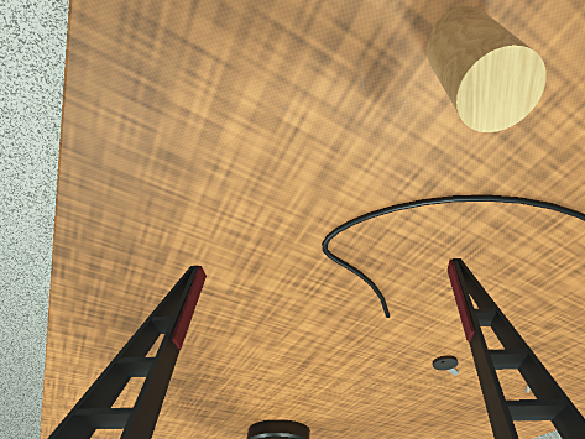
The forward distance from the fingertips along the tool axis to the cylinder at 485,69 is 3 centimeters.
Only counting the approach direction, the key at 445,364 is forward of the fingertip plane by 9 centimeters.
Between point 196,381 and point 286,247, the end effector is closest to point 286,247.
The along-axis distance from the fingertips to point 534,68 works out to 3 centimeters.
In the photo, the cylinder at 485,69 is found to the right of the gripper.
